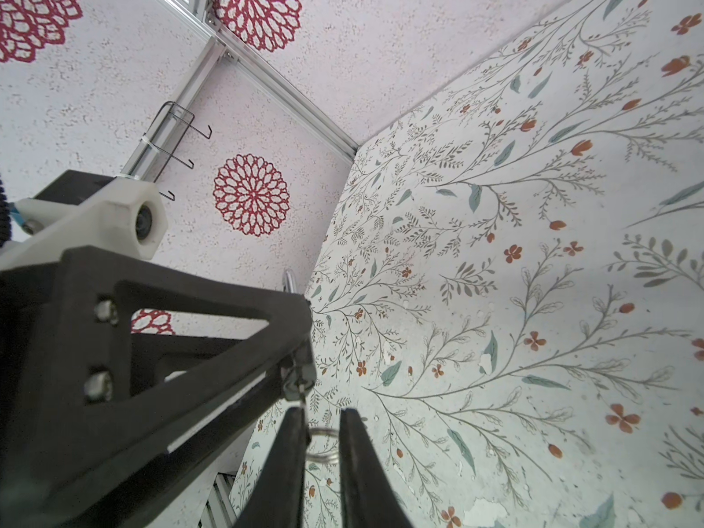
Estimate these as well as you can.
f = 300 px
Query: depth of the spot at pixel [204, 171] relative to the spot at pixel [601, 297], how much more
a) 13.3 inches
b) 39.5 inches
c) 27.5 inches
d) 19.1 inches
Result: a)
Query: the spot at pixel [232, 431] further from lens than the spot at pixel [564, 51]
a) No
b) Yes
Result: a)
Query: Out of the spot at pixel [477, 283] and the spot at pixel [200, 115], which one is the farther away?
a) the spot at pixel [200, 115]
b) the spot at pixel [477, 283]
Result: a)
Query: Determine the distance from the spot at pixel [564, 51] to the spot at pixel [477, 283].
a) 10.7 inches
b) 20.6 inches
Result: a)
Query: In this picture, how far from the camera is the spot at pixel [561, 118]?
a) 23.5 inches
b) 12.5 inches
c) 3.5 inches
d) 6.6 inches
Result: b)
